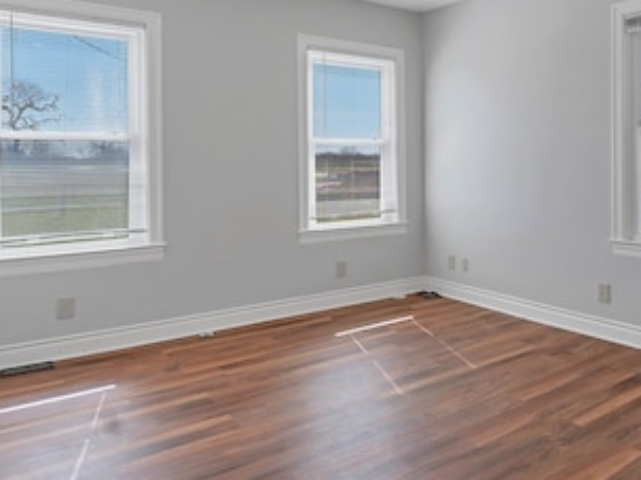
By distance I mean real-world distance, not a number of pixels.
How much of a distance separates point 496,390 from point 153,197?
2698 mm

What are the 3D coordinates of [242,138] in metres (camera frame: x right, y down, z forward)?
(-0.55, -0.79, 4.78)

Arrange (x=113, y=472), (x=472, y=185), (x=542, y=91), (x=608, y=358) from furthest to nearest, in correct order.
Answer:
(x=472, y=185), (x=542, y=91), (x=608, y=358), (x=113, y=472)

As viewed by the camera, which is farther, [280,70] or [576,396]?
[280,70]

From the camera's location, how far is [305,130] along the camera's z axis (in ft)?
16.5

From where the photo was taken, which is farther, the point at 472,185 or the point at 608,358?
the point at 472,185

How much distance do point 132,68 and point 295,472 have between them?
3060 mm

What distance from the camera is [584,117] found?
397 centimetres

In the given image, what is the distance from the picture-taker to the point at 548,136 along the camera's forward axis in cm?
427

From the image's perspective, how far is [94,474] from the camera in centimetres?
277

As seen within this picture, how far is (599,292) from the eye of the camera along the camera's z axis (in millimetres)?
3993

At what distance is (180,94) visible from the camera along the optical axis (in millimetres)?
4539

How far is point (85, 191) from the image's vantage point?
443 centimetres

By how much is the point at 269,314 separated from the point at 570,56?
9.96 feet

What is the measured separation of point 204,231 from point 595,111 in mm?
2967

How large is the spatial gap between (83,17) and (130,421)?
8.49ft

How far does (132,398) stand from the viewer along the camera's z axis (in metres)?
3.58

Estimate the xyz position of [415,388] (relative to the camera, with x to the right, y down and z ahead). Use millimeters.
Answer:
(549, 812, 3375)

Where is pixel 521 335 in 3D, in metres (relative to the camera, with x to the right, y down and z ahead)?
(1.45, 0.68, 4.19)

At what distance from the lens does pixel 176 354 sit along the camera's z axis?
432 centimetres

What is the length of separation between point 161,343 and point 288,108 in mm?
1958

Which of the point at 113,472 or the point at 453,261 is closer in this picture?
the point at 113,472

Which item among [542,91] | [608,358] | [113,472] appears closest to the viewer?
[113,472]
